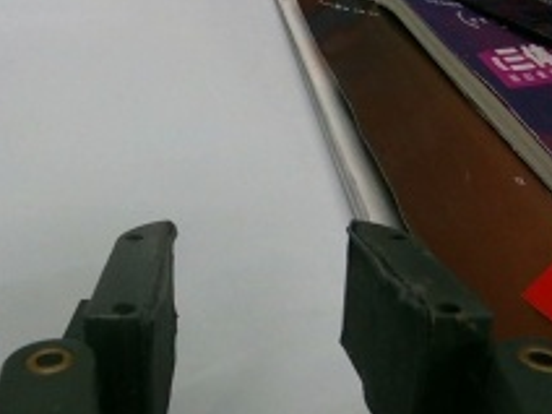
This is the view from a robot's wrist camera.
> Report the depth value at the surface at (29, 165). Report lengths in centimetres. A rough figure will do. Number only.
16
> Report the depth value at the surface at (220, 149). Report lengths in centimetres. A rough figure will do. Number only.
19
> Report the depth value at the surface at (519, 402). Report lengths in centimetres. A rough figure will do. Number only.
6
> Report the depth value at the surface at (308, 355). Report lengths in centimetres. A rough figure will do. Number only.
15
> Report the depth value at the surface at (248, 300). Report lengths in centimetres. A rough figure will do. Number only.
15
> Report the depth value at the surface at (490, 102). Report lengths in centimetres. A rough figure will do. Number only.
24
